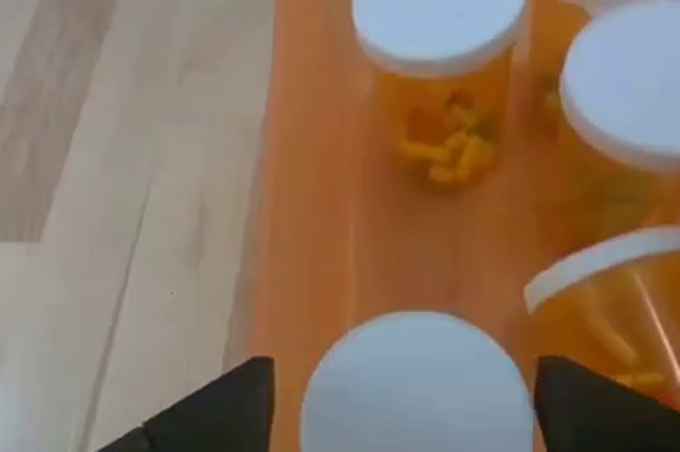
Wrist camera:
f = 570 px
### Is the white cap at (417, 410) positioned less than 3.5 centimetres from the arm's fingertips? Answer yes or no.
yes

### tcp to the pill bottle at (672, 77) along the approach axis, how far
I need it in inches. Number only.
1.5

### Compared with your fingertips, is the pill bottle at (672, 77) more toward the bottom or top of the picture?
top

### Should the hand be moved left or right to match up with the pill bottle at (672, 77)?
right

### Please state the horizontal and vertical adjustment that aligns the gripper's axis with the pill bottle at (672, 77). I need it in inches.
2.4 right; 2.1 up

